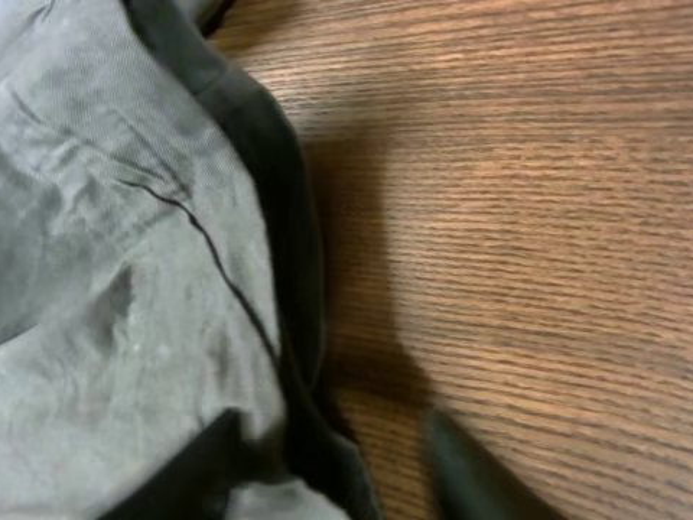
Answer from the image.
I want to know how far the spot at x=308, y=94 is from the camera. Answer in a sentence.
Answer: I'd say 5.5 in.
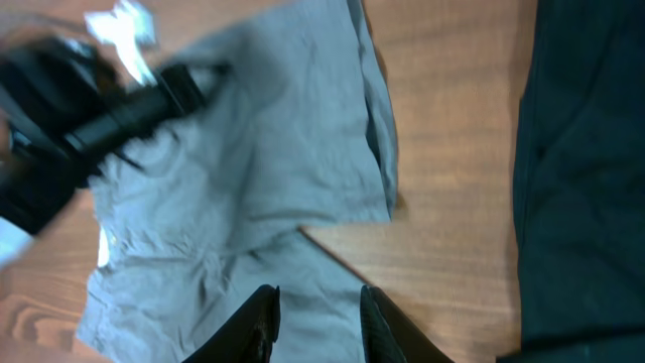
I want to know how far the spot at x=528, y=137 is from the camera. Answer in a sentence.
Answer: I'd say 11.4 in.
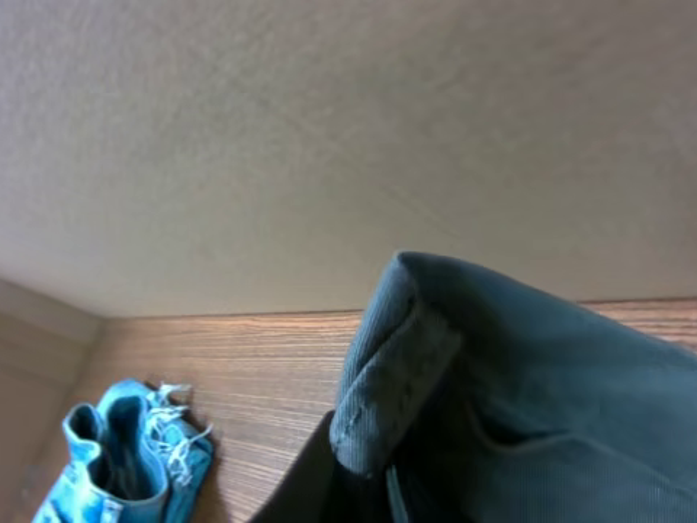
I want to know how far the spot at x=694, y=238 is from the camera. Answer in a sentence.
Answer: I'd say 5.6 in.
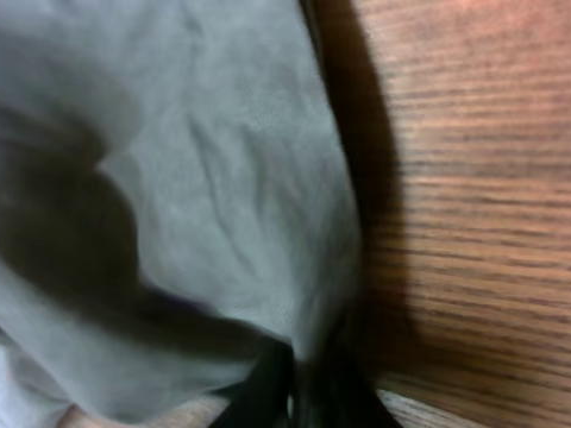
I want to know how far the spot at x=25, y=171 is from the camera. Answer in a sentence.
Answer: I'd say 5.1 in.
